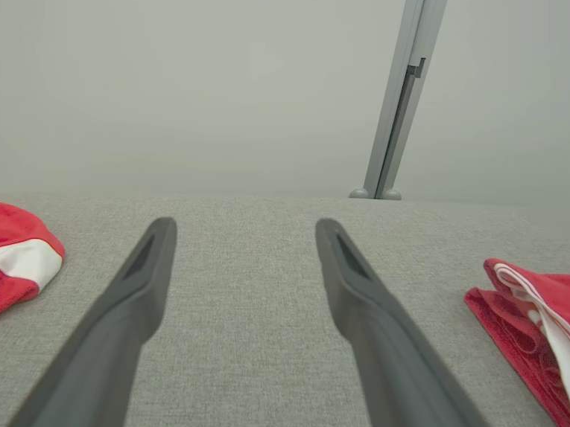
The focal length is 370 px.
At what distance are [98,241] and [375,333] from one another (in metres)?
0.32

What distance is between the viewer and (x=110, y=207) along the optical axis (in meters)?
0.39

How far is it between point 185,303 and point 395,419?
0.743ft

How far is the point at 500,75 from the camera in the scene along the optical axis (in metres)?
0.68

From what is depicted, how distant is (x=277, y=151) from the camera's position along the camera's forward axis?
71.2cm

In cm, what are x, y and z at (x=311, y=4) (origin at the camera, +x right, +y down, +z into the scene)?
(4.3, -34.6, 58.9)

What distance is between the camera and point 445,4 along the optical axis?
2.000ft

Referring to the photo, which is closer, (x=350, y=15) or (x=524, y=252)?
(x=524, y=252)

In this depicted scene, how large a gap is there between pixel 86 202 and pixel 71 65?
358 millimetres

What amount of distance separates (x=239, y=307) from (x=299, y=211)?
0.17 metres

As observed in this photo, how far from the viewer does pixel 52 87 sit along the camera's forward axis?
615 mm

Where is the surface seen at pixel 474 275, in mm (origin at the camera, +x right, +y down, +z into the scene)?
(166, 55, 330)

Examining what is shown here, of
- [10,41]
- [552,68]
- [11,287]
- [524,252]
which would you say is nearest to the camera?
[11,287]

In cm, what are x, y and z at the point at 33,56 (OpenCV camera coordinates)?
(-44.2, -27.7, 58.7)

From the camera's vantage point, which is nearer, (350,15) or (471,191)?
(350,15)

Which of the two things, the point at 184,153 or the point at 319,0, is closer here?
the point at 319,0

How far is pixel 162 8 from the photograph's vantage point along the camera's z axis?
572mm

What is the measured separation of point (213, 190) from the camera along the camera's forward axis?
73.6 centimetres

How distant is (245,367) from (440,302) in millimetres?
163

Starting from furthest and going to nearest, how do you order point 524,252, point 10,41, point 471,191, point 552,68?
point 471,191, point 552,68, point 10,41, point 524,252

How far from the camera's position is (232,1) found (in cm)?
57.6

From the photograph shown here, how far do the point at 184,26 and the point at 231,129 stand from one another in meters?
0.20

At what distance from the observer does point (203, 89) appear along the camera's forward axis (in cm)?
64.2
